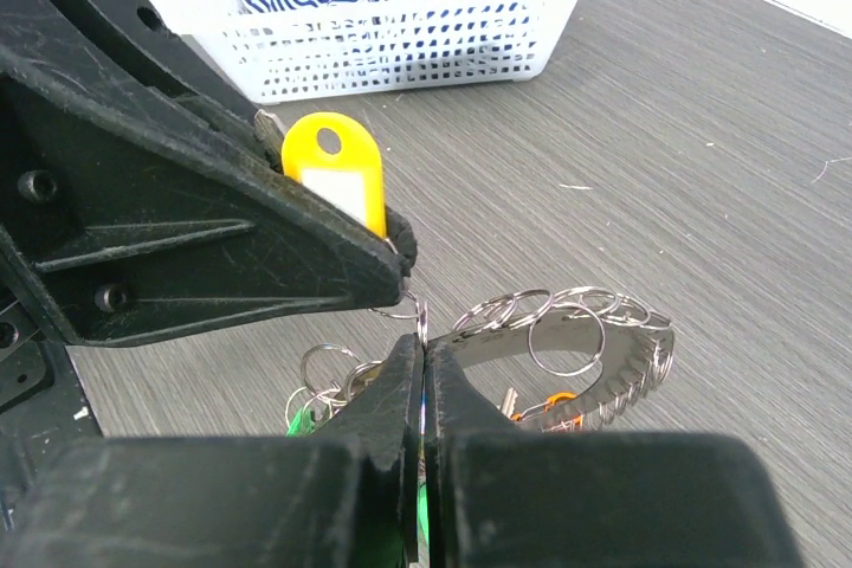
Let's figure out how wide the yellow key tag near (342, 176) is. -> 2.3 cm
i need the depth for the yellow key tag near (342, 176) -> 11.0 cm
